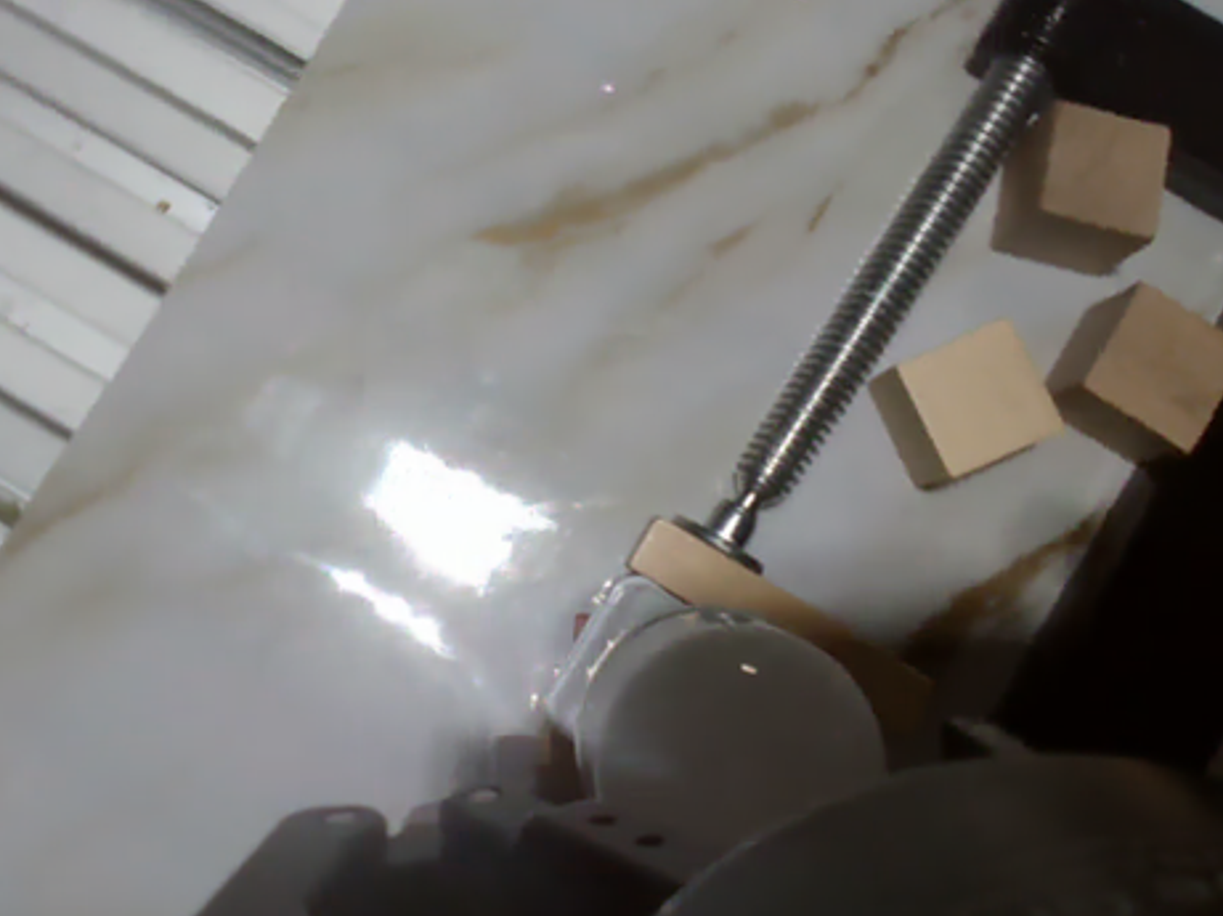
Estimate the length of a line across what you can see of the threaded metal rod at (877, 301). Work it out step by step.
True size ~ 14.4 cm
Opposite edges: (721, 542), (1035, 59)
Apparent size = sqrt((1035 - 721)**2 + (542 - 59)**2) = 576 px
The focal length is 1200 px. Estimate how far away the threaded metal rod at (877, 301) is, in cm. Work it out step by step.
Distance from the camera = focal length * true size / apparent size = 1200 * 14.4 / 576 = 30.0 cm
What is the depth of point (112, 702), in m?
0.307
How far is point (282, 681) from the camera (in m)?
0.307
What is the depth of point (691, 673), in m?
0.198
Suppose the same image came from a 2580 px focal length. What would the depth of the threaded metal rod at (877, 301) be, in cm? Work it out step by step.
Distance from the camera = focal length * true size / apparent size = 2580 * 14.4 / 576 = 64.5 cm
